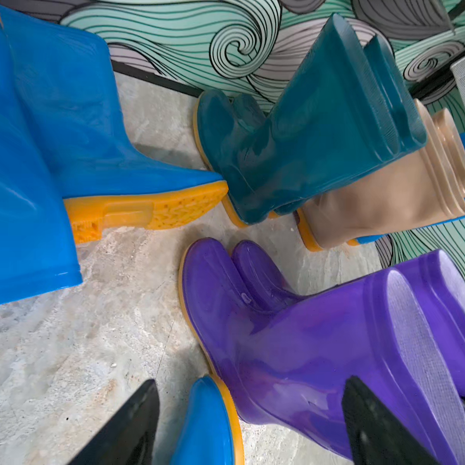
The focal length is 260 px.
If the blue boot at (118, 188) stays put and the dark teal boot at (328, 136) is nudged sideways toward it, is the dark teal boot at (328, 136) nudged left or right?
Left
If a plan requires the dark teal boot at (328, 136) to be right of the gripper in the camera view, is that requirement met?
Yes
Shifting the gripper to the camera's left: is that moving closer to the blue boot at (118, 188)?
Yes
